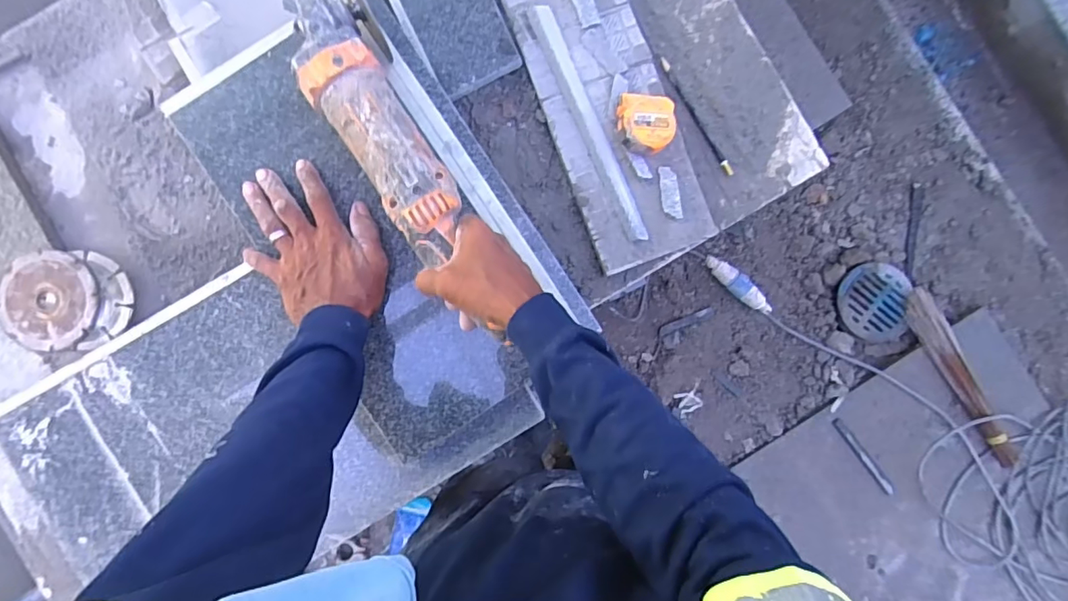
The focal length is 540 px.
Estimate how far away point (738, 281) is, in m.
1.312
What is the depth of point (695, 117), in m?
0.584
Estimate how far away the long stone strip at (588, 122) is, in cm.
57.0
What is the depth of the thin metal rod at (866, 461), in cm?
132.6
